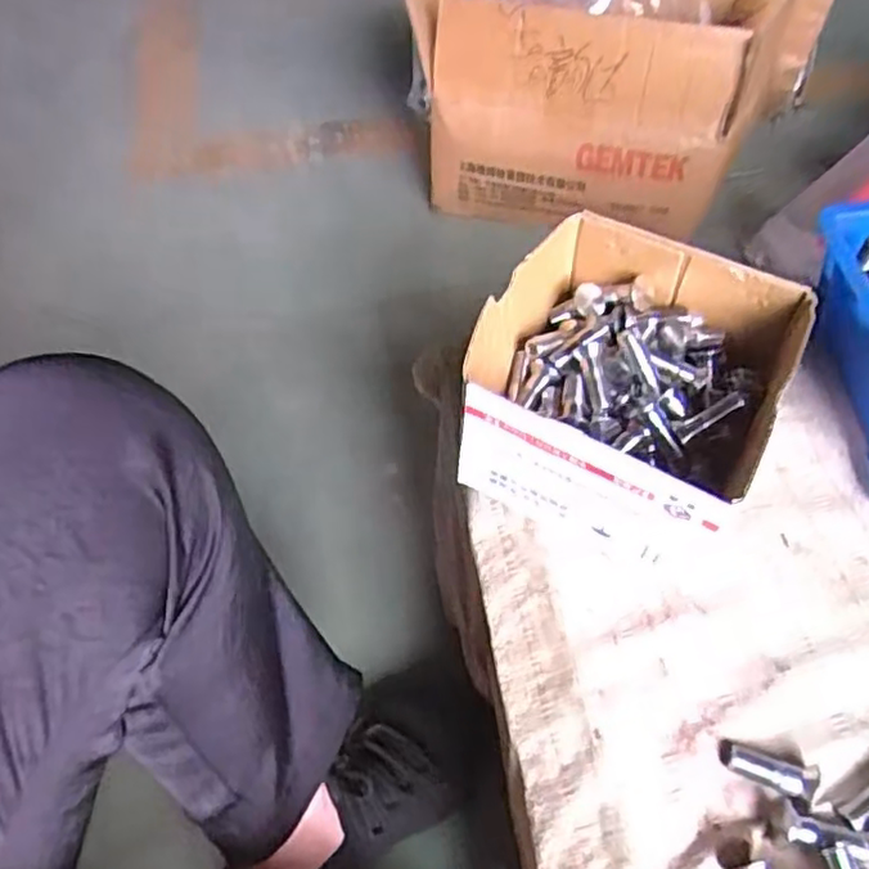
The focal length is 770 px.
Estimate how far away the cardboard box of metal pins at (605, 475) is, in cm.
40.3
